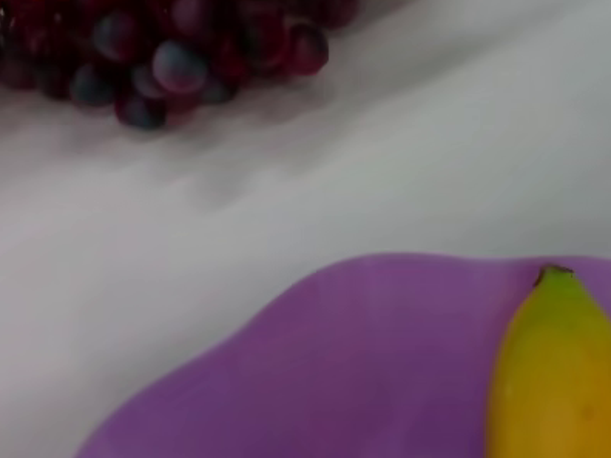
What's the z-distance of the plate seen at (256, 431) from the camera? The camera is 9.3in from the plate seen at (256, 431).
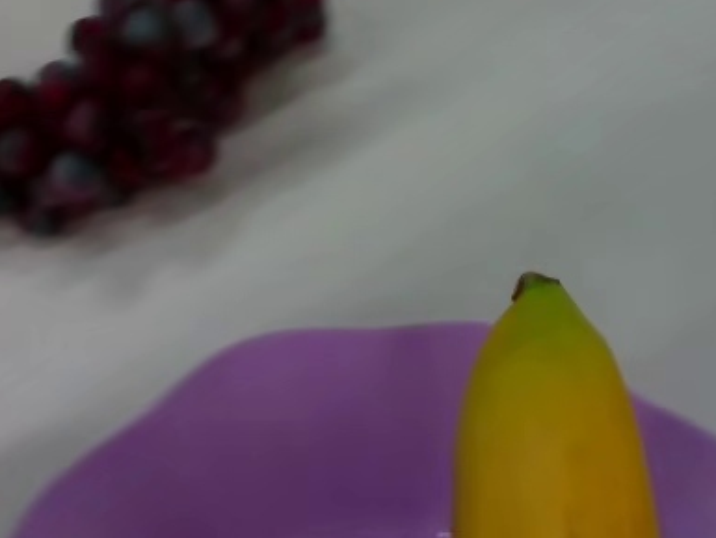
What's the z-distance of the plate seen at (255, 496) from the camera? The camera is 12.4in from the plate seen at (255, 496).
